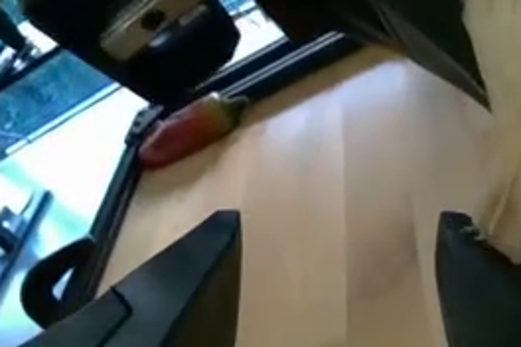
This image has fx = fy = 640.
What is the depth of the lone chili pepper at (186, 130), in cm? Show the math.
True span ≈ 12.6 cm
Opposite edges: (139, 157), (246, 98)
Apparent span = √((246 − 139)² + (157 − 98)²) = 122 px
Distance = focal length × true span / apparent span = 640 × 12.6 / 122 = 66.1 cm
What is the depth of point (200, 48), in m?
0.181
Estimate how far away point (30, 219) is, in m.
3.143
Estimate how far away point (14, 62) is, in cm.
205.4
